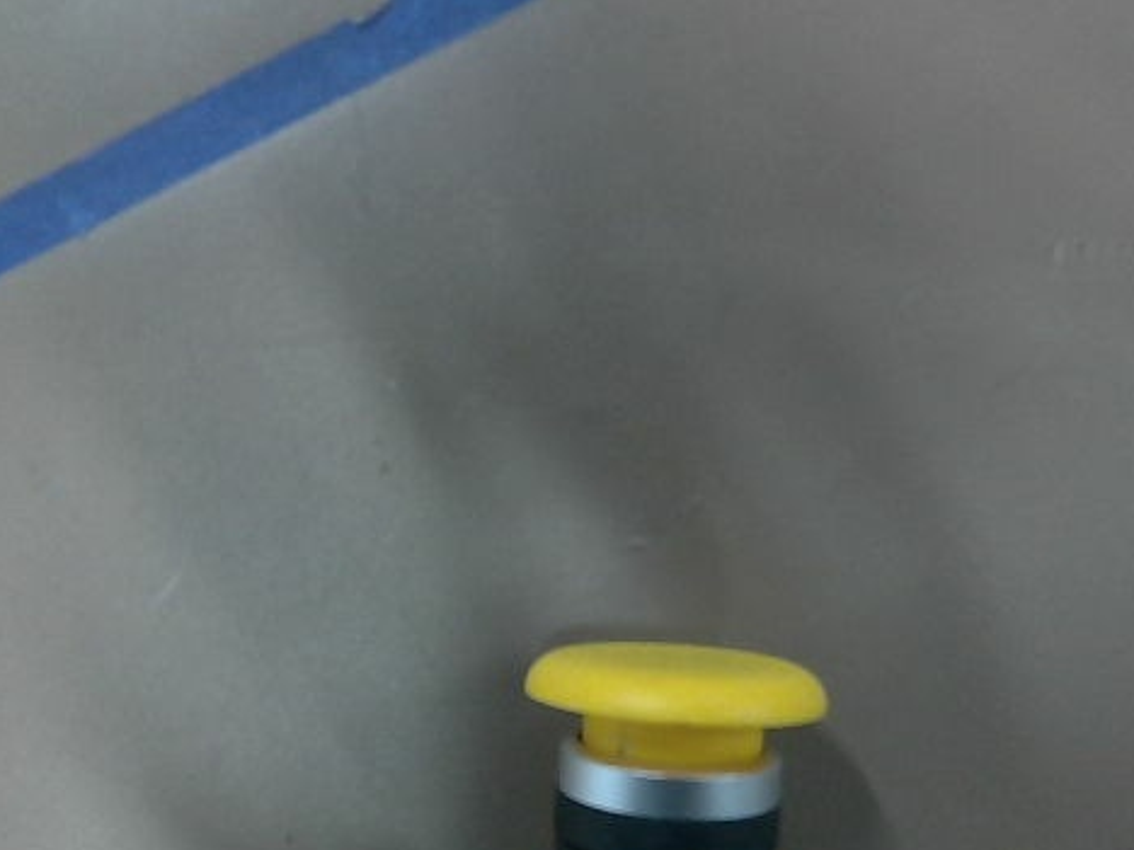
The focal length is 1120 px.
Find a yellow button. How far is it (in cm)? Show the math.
Position in the image: (669, 708)
Endpoints: (551, 705), (827, 705)
Apparent span = 827 − 551 = 276 px
Physical span ≈ 3.5 cm
Distance = focal length × physical span / apparent span = 1120 × 3.5 / 276 = 14.2 cm
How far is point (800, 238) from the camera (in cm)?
16.7
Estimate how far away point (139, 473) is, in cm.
16.6
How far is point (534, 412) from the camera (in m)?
0.17
